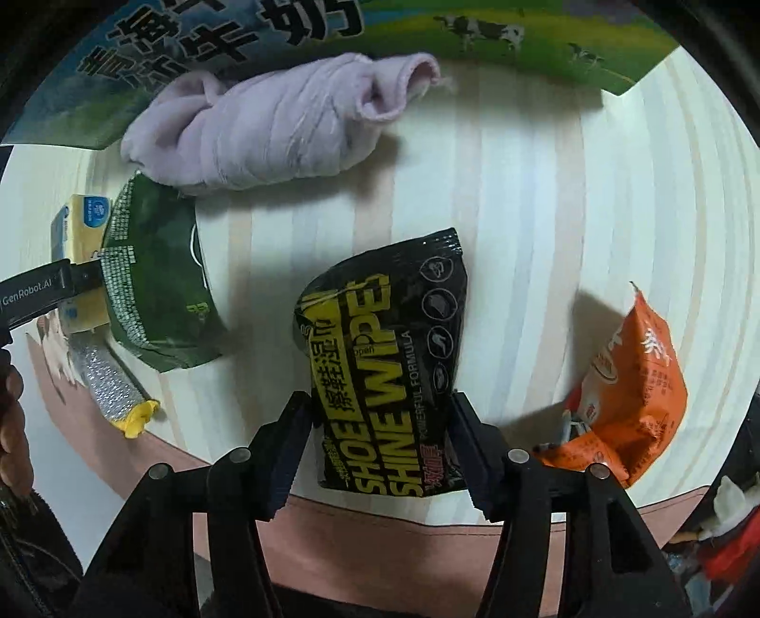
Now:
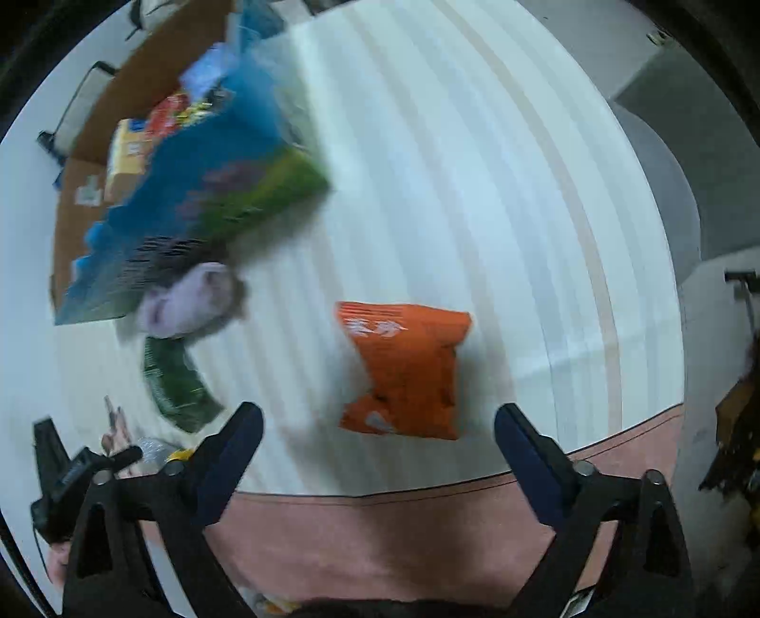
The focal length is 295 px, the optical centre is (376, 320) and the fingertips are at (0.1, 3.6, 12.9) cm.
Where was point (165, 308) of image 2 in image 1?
[199, 125]
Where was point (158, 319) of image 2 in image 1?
[178, 143]
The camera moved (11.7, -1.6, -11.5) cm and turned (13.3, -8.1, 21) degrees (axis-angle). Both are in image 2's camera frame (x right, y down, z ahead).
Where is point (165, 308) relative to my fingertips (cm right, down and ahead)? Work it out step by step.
Match in image 1: (199, 125)
Lens distortion: too large to triangulate
Depth ≈ 20.7 cm
Right of the camera ≈ -18.3 cm
Down from the camera ≈ -1.0 cm
From the fingertips = (right, down, depth) − fingertips = (-18.3, -1.0, 20.7) − (0.1, 3.6, 12.9) = (-18.4, -4.6, 7.8) cm
Between the fingers? no
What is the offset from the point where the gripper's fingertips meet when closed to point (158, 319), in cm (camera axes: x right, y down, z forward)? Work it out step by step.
Match in image 1: (178, 143)
Lens distortion: too large to triangulate
Depth ≈ 21.0 cm
Right of the camera ≈ -19.4 cm
Down from the camera ≈ -0.1 cm
From the fingertips = (right, down, depth) − fingertips = (-19.4, -0.1, 21.0) − (0.1, 3.6, 12.9) = (-19.5, -3.7, 8.1) cm
Between the fingers? no
